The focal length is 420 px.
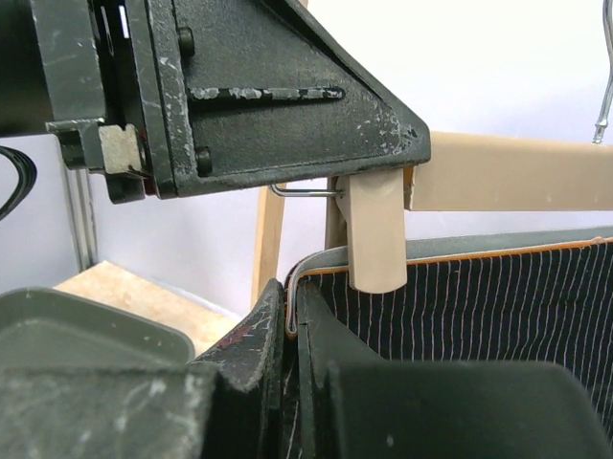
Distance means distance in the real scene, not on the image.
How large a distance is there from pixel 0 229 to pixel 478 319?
31.54 inches

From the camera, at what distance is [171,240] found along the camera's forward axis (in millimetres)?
766

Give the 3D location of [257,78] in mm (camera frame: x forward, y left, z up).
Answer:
(111, 13, 40)

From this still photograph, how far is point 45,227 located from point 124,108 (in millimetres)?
821

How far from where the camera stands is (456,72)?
1.519 ft

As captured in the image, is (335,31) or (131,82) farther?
(335,31)

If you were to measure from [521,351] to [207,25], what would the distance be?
20.1 centimetres

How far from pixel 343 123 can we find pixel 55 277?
893 millimetres

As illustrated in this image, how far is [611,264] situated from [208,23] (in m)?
0.21

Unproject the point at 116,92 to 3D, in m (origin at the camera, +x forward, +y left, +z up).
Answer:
(0.095, 0.044, 0.032)

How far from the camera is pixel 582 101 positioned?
1.383ft

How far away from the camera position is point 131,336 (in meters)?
0.65

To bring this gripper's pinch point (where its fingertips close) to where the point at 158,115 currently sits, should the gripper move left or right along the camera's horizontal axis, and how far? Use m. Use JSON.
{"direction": "left", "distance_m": 0.030}

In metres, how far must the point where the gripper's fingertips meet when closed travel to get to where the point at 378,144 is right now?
0.06

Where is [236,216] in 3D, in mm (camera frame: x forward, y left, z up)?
(680, 115, 21)

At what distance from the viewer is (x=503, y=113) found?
0.46m

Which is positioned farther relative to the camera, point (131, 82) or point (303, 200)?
point (303, 200)

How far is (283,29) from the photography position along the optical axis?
114 mm

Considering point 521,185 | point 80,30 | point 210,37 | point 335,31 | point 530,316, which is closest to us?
point 80,30

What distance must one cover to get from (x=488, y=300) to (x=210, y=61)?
153mm

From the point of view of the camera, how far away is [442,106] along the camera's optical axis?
483 mm

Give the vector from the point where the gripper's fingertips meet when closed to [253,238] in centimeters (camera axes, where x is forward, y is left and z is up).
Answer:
(53.3, 8.4, 0.6)

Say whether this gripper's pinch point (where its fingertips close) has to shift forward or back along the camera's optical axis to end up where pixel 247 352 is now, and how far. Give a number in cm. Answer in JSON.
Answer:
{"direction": "back", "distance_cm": 6.6}

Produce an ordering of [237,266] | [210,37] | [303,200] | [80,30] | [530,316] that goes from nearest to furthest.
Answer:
[80,30], [210,37], [530,316], [303,200], [237,266]

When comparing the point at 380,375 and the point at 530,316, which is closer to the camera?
the point at 380,375

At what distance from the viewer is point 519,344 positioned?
0.668 ft

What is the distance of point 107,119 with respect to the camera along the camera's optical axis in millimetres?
87
